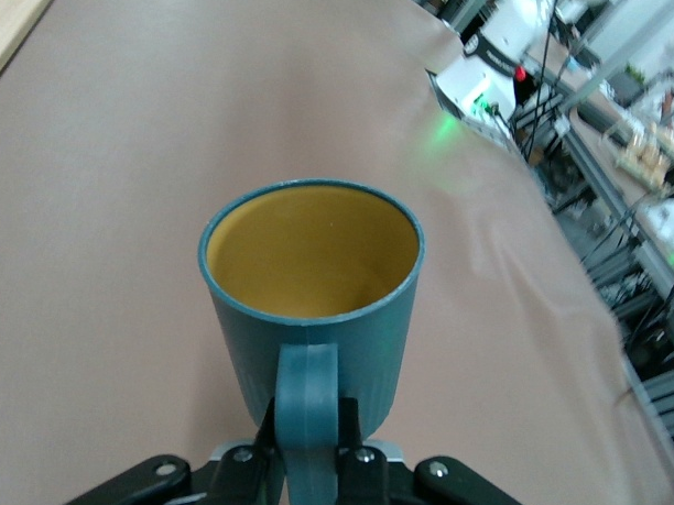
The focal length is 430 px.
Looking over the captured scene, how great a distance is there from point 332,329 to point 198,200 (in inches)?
9.61

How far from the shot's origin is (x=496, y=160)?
0.786 metres

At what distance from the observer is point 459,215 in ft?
1.878

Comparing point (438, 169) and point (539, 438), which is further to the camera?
point (438, 169)

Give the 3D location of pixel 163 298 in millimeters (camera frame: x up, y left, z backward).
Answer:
(-29, 109, -268)

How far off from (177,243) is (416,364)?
21.1 centimetres

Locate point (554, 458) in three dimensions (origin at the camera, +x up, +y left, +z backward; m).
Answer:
(-0.187, -0.197, -0.379)

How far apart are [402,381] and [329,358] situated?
0.749 feet

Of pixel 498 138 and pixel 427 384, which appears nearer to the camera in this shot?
pixel 427 384

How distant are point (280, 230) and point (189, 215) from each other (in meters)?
0.178

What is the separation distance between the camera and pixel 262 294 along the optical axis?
0.581 ft

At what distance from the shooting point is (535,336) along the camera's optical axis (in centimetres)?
49.2

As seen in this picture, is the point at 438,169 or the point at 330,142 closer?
the point at 330,142

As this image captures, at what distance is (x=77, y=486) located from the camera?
0.187m

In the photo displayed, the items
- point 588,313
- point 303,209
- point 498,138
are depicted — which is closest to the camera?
point 303,209

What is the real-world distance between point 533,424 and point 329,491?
0.331m

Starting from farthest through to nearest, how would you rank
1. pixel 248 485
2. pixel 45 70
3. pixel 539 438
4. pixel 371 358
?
pixel 539 438 > pixel 45 70 > pixel 371 358 > pixel 248 485

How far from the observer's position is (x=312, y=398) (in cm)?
11.2

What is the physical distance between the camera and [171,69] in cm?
42.4

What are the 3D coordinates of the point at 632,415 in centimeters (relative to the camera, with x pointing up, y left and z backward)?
(-19.6, -35.5, -50.2)

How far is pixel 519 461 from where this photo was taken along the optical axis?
35.0 cm

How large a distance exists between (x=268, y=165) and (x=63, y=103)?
16.8cm

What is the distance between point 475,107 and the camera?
87.8 centimetres
